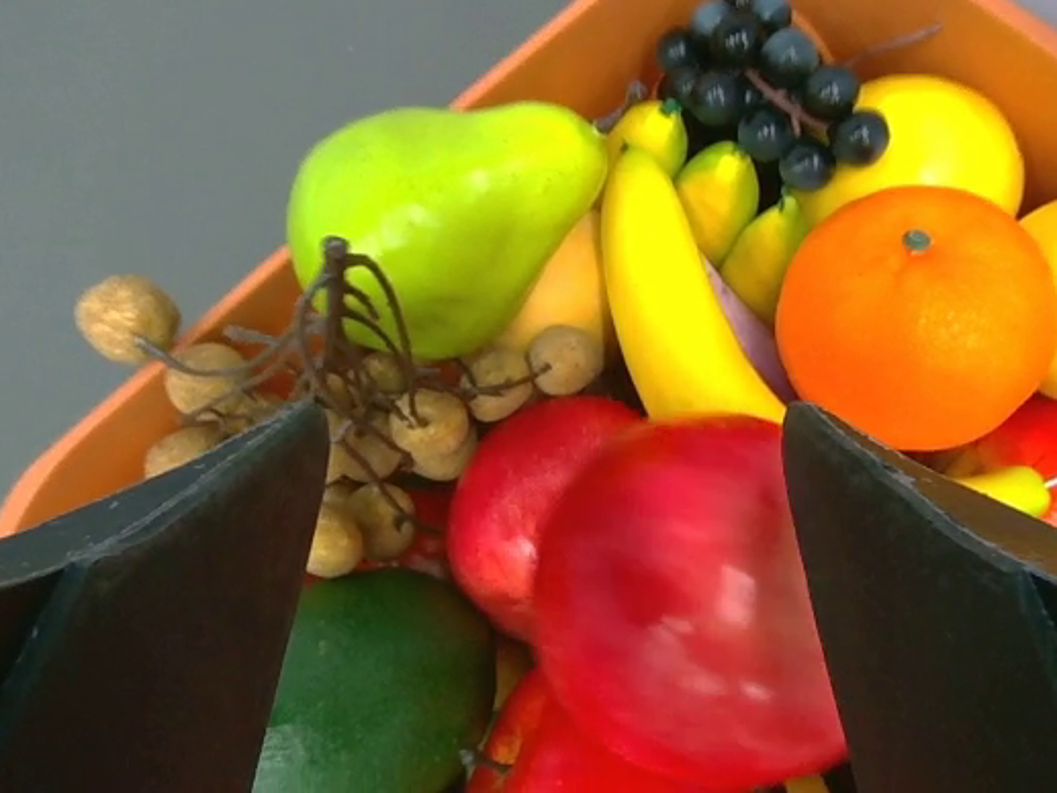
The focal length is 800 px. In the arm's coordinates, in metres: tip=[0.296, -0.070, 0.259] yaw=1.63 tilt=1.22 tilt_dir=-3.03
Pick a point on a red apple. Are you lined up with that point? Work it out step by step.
Red apple: pixel (526, 460)
Going straight down, the gripper lands at: (622, 529)
Gap right in the picture ≈ -0.020 m
Gap up in the picture ≈ 0.006 m
Picture right, in the arm's axes = (cos(yaw), sin(yaw)) = (cos(1.63), sin(1.63)) = (-0.059, 0.998)
Picture up, in the arm's axes = (-sin(yaw), cos(yaw)) = (-0.998, -0.059)
Move = gap right × picture right + gap up × picture up = -0.020 × (-0.059, 0.998) + 0.006 × (-0.998, -0.059) = (-0.005, -0.020) m
Goal = tip + move = (0.296, -0.070) + (-0.005, -0.020) = (0.291, -0.090) m
Length of the move = √((-0.005)² + (-0.020)²) = 0.021 m
Lined up (within 0.02 m)? 0.021 ≥ 0.02, so no
